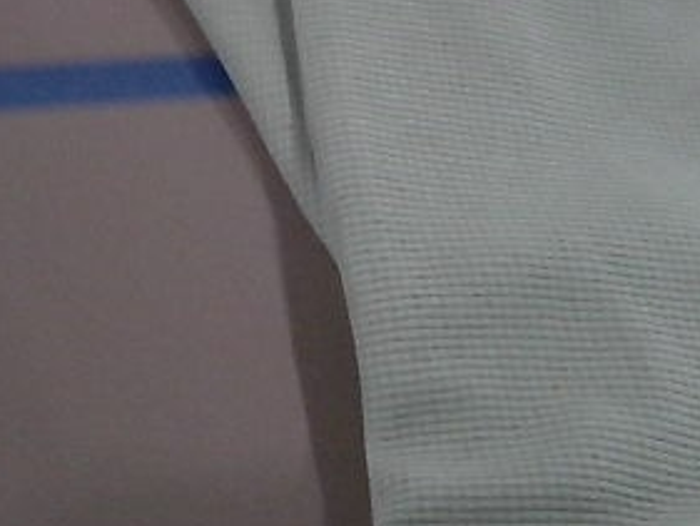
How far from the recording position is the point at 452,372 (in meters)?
0.226

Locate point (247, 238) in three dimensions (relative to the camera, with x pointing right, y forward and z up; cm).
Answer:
(-2.0, 23.1, 0.5)

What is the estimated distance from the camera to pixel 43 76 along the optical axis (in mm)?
233

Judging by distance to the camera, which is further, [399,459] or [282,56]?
[282,56]

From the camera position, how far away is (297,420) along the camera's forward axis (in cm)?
22.3

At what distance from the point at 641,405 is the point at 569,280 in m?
0.027

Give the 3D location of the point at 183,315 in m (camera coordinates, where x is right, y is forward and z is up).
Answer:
(-0.032, 0.225, -0.010)

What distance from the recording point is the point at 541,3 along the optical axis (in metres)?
0.257

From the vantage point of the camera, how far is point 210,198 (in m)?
0.232

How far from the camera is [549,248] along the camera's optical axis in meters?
0.236

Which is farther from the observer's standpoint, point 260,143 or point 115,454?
point 260,143

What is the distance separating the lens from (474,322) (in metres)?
0.229

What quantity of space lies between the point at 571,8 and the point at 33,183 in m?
0.124

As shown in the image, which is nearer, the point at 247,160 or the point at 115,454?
the point at 115,454

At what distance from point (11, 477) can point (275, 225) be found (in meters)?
0.069

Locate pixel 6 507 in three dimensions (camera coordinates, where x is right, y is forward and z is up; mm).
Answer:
(-62, 210, -44)

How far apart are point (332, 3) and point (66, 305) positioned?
8.5 centimetres

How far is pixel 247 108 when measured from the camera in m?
0.239

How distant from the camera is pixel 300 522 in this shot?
0.719ft

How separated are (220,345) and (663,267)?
0.091m

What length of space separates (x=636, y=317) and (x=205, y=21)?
0.352 ft
